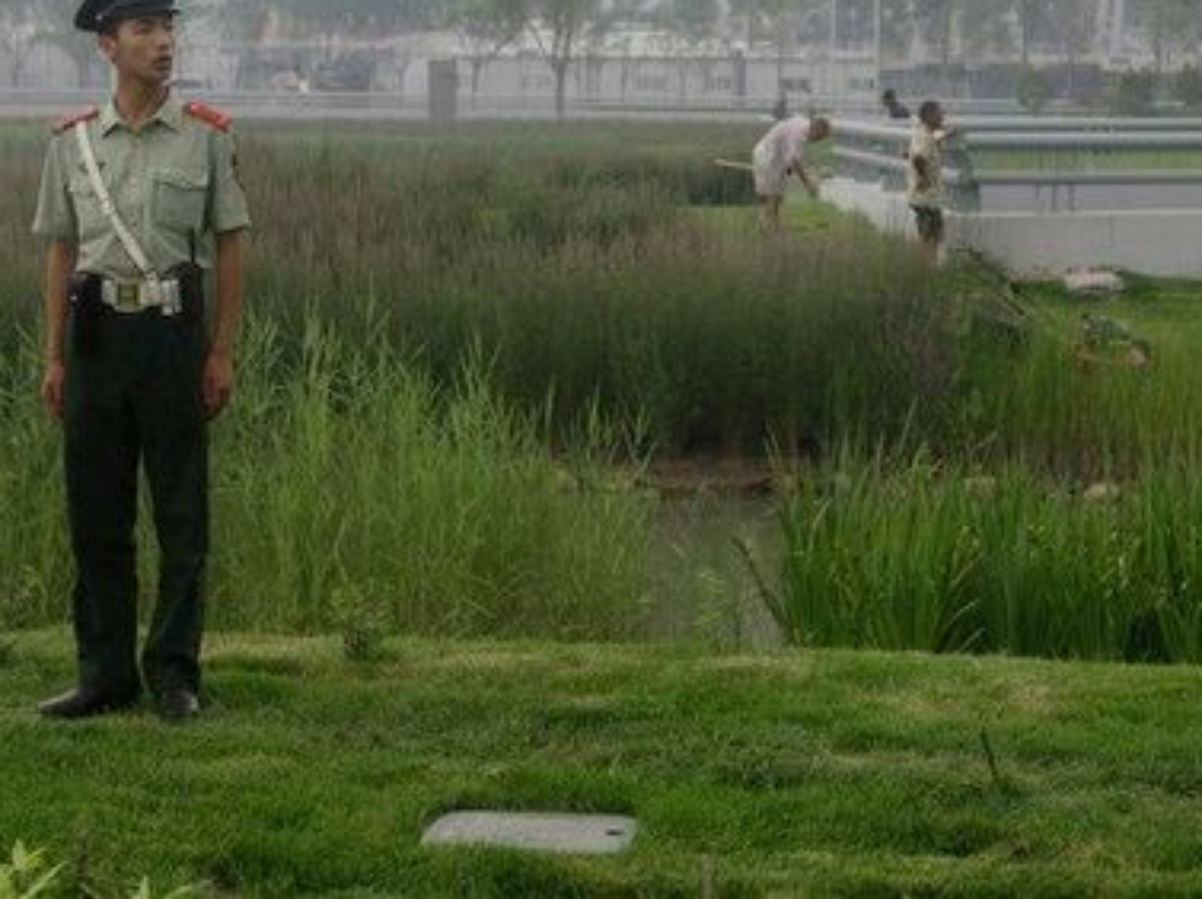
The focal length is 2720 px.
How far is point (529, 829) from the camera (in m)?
4.65
